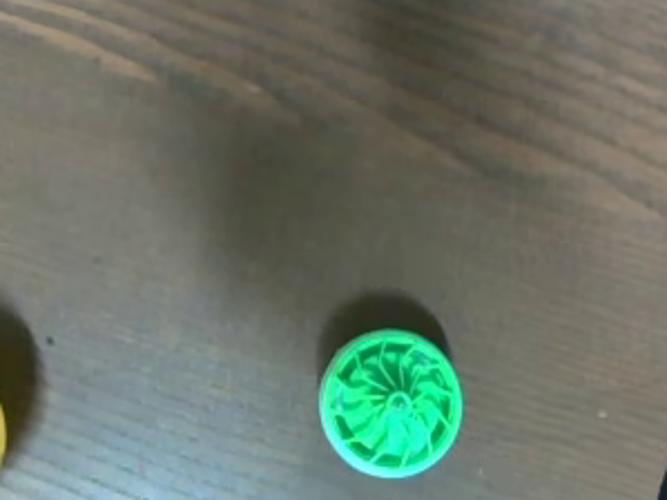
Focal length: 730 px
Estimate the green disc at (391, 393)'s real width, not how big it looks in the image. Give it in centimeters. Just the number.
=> 5.0
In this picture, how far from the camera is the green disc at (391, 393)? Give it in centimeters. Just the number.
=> 25.7
